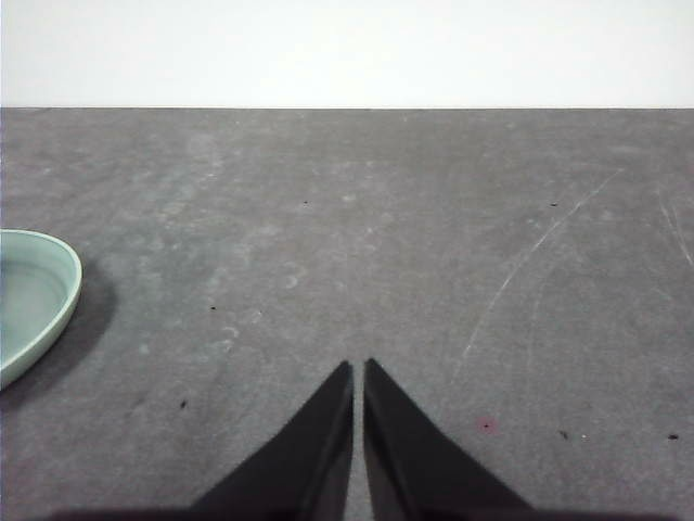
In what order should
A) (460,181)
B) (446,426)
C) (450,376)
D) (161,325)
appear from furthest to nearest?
1. (460,181)
2. (161,325)
3. (450,376)
4. (446,426)

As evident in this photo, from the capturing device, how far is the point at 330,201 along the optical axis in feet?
1.506

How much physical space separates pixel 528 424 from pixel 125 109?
0.681m

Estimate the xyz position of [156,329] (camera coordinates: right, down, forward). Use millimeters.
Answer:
(-126, 45, 312)

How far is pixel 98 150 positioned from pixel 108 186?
0.109 m

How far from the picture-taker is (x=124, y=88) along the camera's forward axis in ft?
2.266

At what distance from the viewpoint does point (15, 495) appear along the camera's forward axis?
220 millimetres

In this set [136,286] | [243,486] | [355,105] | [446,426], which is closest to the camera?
[243,486]

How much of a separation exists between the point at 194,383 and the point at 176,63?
542 mm

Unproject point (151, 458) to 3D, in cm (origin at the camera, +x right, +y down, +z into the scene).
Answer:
(-9.8, 9.6, 23.5)

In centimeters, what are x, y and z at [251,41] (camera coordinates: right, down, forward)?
(-13.8, -28.7, 64.8)

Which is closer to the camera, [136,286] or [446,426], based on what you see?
[446,426]

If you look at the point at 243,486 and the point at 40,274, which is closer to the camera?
the point at 243,486

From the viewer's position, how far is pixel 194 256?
38.3 centimetres

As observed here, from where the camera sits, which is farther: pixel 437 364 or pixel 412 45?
pixel 412 45

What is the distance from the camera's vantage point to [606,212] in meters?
0.432

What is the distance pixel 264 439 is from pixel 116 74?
2.055 ft

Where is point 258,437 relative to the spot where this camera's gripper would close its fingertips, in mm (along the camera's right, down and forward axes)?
(-49, 59, 119)

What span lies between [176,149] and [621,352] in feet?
1.635

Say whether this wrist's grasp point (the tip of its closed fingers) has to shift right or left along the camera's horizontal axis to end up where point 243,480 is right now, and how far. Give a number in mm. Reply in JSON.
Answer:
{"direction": "left", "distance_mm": 18}

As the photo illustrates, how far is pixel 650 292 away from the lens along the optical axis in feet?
1.106

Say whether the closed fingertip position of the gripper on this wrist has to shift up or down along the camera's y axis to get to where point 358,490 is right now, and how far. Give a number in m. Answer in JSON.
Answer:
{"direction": "down", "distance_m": 0.074}

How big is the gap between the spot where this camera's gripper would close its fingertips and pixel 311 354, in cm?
17.2

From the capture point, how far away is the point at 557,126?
61.9cm

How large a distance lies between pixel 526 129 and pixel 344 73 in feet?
0.825

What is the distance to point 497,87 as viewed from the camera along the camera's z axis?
66.7 cm

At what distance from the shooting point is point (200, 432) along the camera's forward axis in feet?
0.807
